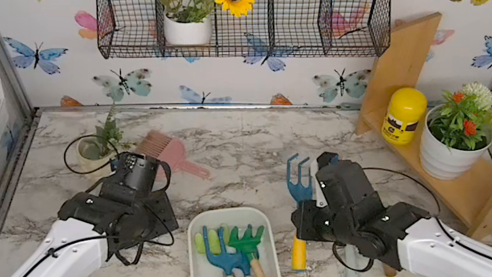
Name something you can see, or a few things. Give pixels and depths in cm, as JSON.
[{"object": "wooden corner shelf", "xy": [476, 197], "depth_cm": 96.6}, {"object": "white pot red flowers", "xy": [458, 129], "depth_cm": 88.5}, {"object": "yellow jar", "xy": [407, 105], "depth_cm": 99.5}]
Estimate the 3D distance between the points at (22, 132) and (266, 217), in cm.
70.7
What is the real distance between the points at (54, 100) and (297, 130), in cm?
63.2
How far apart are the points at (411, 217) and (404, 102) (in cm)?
43.4
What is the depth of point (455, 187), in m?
0.994
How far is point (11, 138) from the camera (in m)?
1.221
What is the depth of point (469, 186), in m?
1.006
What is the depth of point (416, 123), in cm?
100.7
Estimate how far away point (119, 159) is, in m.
0.657
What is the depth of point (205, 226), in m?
0.968
